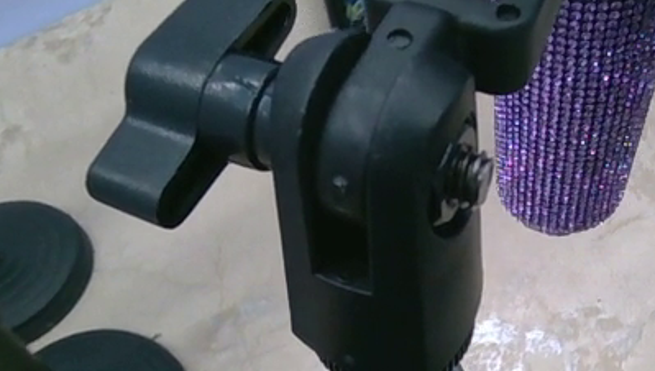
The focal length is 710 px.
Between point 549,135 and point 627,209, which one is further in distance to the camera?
point 627,209

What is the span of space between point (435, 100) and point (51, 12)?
64.6 centimetres

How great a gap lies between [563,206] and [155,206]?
0.117 meters

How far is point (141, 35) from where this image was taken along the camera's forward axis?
0.616 metres

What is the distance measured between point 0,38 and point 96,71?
111 mm

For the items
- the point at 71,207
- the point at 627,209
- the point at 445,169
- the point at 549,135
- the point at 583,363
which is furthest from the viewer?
the point at 71,207

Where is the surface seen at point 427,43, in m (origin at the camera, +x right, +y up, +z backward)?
(0.012, 0.017, -0.085)

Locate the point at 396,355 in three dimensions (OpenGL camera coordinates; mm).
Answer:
(9, -22, -91)

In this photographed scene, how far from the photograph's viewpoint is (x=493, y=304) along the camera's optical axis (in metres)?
0.386

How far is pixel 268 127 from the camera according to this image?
0.089 m

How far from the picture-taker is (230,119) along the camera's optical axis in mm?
90

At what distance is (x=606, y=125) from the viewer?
0.151 meters

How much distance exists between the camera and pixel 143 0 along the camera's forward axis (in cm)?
65.2

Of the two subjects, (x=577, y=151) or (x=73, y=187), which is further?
(x=73, y=187)

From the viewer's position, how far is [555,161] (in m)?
0.163

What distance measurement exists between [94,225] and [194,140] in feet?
1.345

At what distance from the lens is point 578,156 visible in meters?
0.159

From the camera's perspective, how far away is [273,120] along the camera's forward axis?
8.5cm

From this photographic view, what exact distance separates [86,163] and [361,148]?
0.474m

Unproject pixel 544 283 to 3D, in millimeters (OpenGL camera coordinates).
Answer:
(124, -56, -389)

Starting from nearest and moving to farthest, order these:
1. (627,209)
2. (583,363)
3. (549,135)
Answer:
(549,135) → (583,363) → (627,209)

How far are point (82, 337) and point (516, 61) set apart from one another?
366 mm

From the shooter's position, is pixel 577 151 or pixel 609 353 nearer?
pixel 577 151
